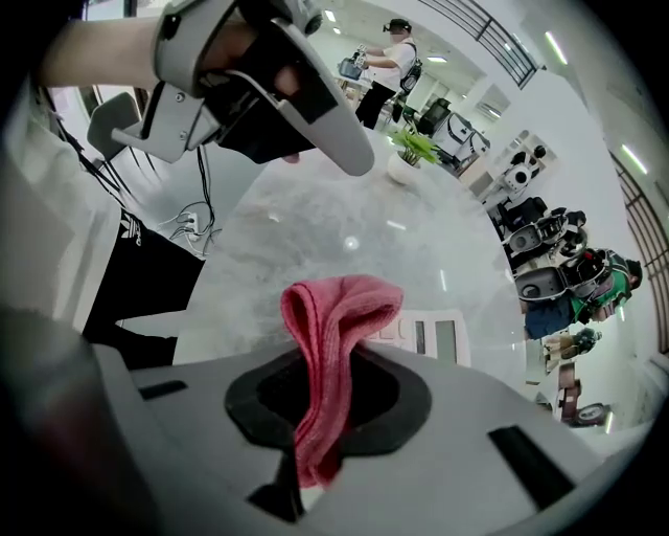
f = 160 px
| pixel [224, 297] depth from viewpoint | 12 cm. |
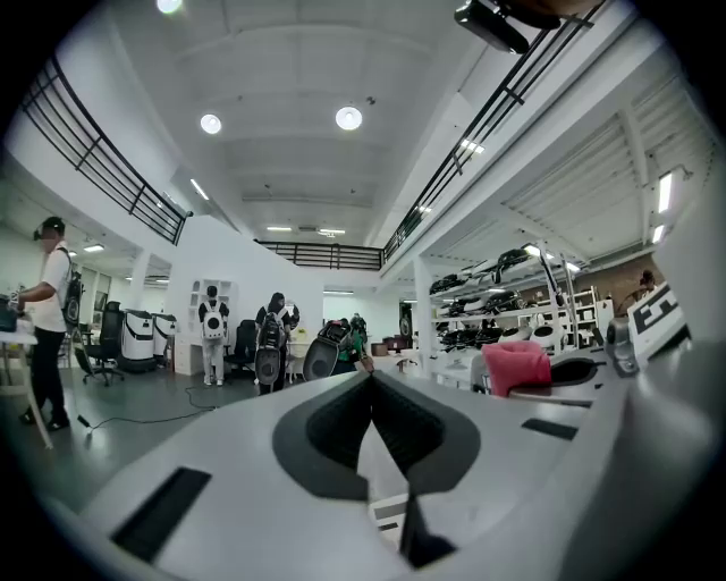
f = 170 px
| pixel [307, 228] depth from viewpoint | 759 cm. |
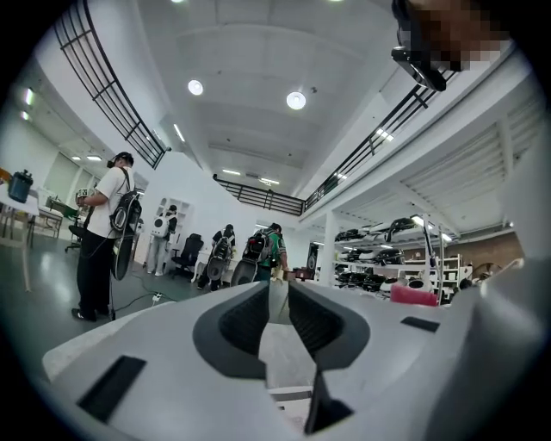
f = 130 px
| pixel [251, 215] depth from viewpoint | 373 cm. |
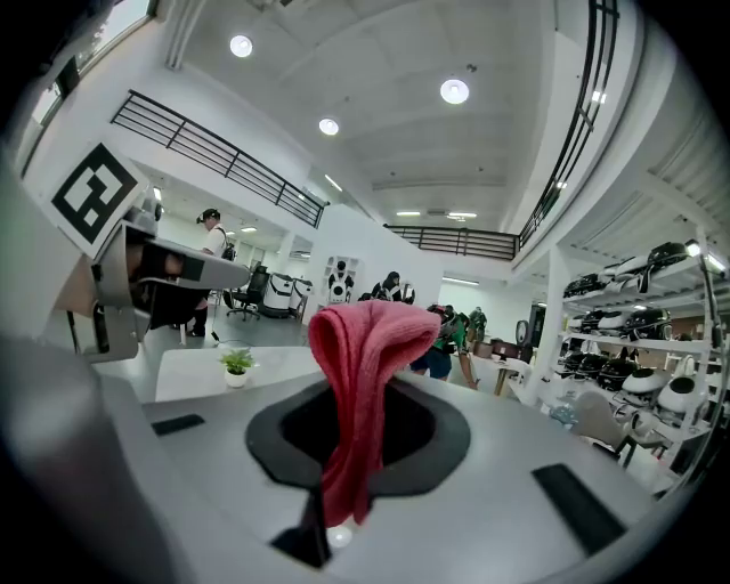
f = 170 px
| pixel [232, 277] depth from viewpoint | 14 cm. |
